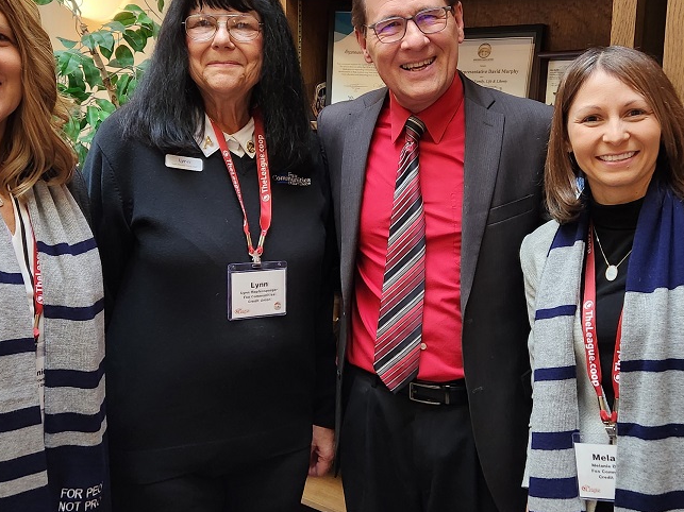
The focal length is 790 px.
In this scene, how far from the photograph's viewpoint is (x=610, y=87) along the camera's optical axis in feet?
4.46

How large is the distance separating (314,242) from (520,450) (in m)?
0.60

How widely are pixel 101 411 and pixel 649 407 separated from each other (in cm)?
98

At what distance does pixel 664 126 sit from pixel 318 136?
79 centimetres

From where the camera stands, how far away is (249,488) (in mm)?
1677

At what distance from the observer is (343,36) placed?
2.38 metres

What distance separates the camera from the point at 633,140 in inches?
53.0

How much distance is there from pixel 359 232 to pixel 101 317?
559 mm

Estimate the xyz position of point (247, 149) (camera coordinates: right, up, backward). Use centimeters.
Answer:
(-20, 23, -167)

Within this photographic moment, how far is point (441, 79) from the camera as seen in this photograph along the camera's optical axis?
1630 mm

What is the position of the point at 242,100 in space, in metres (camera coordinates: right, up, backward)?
(-0.22, 0.34, -1.70)

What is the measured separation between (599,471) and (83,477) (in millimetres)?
930

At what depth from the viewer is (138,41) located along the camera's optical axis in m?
2.86

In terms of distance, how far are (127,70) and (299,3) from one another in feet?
3.70

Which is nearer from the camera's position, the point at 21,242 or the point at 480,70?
the point at 21,242

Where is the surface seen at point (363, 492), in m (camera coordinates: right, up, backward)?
(0.05, -0.51, -1.74)

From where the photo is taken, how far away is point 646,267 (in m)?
1.36

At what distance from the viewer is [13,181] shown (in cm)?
141

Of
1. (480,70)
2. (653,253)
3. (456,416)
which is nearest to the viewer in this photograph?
(653,253)

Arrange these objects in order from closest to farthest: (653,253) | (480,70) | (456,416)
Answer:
(653,253), (456,416), (480,70)

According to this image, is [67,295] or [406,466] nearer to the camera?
[67,295]

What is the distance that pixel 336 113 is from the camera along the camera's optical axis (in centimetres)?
189

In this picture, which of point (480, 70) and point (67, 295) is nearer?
point (67, 295)
